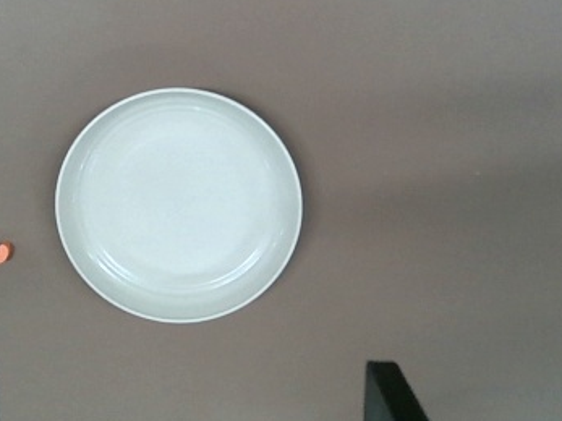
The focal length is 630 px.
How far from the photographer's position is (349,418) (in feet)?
1.986

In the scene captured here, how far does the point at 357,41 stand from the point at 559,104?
6.92 inches

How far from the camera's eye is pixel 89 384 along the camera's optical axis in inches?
22.63

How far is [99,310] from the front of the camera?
1.811 feet

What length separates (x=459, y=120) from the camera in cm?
52.2

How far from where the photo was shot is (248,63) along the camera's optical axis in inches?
19.39

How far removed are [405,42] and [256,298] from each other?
251 mm

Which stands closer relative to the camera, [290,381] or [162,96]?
[162,96]

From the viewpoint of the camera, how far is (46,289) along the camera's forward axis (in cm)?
54.1

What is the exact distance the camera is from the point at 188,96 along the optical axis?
48.2 centimetres

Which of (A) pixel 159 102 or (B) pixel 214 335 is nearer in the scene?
(A) pixel 159 102

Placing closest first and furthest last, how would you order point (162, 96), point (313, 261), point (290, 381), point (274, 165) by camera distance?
point (162, 96) → point (274, 165) → point (313, 261) → point (290, 381)

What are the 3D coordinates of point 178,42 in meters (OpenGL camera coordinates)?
(-0.081, 0.133, -0.482)

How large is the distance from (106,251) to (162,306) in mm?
68

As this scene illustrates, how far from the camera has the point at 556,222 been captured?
558 millimetres

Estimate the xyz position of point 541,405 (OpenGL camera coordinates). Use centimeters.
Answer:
(23.7, -17.7, -61.5)

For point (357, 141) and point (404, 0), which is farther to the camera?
point (357, 141)

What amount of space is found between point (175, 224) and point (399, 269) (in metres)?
0.197

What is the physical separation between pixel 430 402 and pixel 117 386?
0.286 meters

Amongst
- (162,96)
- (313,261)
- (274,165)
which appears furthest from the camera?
(313,261)

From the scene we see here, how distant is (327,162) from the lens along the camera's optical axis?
524 millimetres

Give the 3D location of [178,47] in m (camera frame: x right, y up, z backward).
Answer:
(-0.081, 0.129, -0.484)

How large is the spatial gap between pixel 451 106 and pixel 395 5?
0.309ft
